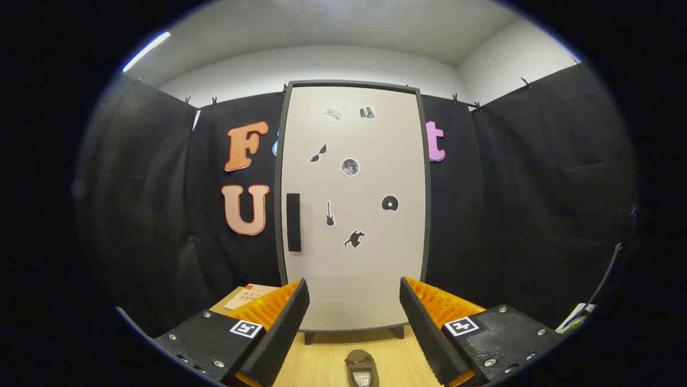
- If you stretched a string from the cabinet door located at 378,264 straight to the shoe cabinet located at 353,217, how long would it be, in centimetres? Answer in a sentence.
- The vector from the cabinet door located at 378,264 to the shoe cabinet located at 353,217 has a length of 14.3 cm.
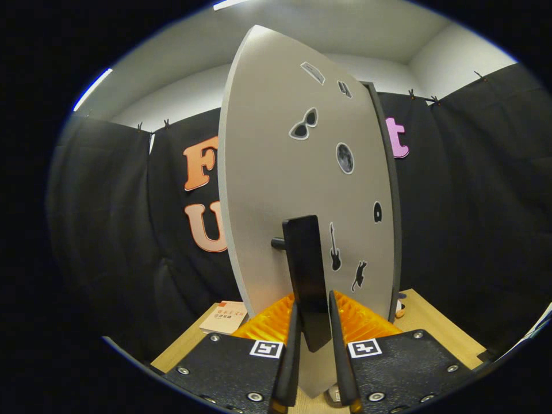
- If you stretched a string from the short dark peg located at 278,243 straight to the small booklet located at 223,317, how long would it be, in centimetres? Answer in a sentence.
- The vector from the short dark peg located at 278,243 to the small booklet located at 223,317 has a length of 65.9 cm.
